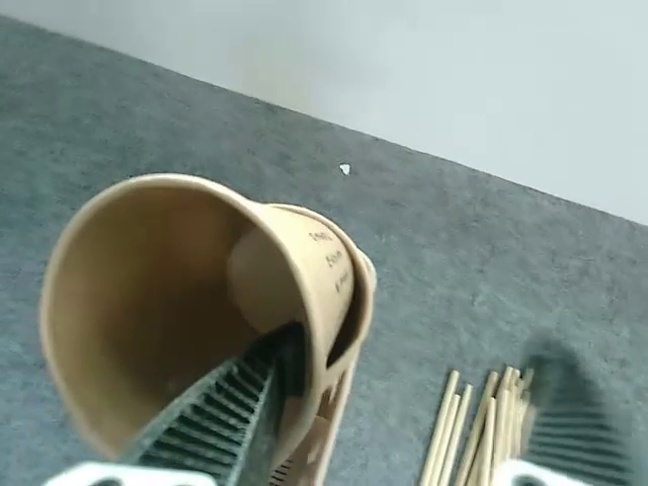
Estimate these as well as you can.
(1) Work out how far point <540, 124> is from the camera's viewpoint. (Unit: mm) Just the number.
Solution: 375
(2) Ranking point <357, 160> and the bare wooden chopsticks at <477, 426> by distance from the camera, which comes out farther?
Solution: point <357, 160>
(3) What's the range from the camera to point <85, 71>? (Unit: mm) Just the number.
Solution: 453
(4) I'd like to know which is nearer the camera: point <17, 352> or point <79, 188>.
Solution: point <17, 352>
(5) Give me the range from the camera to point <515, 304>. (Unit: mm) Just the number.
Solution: 375
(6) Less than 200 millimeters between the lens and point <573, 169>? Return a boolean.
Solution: false
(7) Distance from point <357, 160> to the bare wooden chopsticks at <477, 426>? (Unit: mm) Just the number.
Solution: 247
